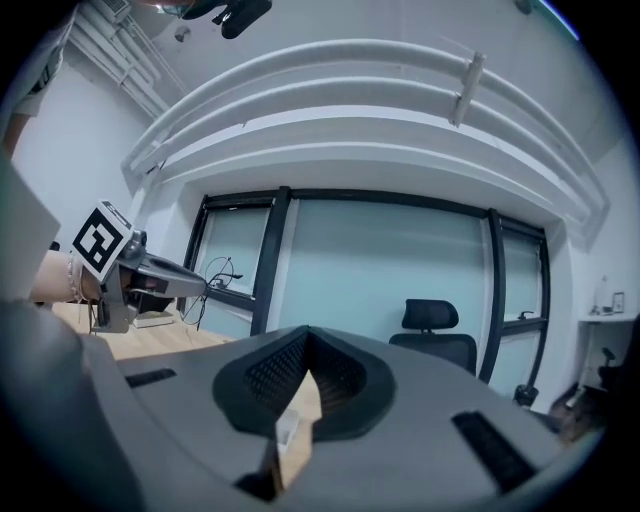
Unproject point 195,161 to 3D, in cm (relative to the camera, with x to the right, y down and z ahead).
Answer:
(-107.3, -84.1, 100.3)

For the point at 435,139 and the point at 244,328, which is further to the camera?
the point at 244,328

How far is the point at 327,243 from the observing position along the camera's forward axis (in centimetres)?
100.6

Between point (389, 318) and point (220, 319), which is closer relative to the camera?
point (389, 318)

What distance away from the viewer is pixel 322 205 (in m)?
1.07

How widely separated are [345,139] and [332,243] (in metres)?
0.66

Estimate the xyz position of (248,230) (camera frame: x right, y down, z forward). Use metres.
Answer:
(-0.546, -0.204, 1.159)

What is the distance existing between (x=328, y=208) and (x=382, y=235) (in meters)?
0.42

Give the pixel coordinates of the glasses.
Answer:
(215, 270)

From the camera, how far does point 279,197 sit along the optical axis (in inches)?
40.99

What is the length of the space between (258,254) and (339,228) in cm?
62.4

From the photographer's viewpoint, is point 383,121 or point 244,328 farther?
point 244,328

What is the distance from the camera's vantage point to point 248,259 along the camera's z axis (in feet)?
3.63

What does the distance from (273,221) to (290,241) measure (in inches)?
7.21

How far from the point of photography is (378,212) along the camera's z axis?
0.98 meters

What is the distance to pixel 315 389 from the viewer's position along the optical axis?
0.41 m

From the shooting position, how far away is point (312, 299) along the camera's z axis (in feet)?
3.13

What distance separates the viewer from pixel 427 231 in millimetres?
881
